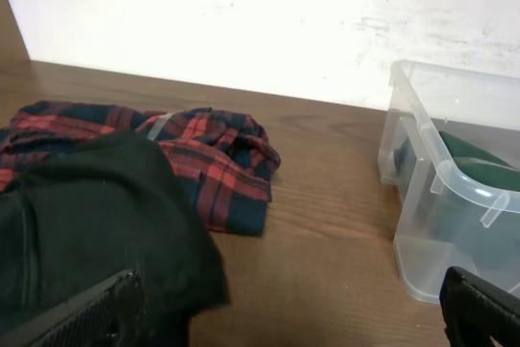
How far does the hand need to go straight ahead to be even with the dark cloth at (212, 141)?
To be level with the dark cloth at (212, 141), the gripper must still advance 9.6in.
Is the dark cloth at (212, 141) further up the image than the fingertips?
Yes.
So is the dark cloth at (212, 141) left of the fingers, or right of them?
Horizontally, the dark cloth at (212, 141) is offset from the gripper to the left.
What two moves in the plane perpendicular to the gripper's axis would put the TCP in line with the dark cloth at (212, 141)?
The alignment correction needed for the dark cloth at (212, 141) in the gripper's own frame is 3.1in left and 1.7in down.
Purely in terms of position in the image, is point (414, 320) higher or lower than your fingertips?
In the image, point (414, 320) appears lower than the fingertips.
